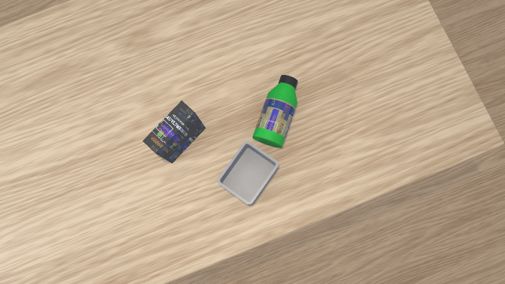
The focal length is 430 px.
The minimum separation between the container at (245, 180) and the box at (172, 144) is 7 centimeters.
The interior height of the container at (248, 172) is 4 centimeters.
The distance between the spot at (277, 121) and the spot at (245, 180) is 11 centimeters.
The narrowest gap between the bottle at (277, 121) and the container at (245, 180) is 1 centimeter.
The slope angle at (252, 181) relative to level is 0°.
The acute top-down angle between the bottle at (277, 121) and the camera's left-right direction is 71°.
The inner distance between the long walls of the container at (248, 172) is 6 centimeters.
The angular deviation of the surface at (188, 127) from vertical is 0°.
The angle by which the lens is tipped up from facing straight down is 11°.
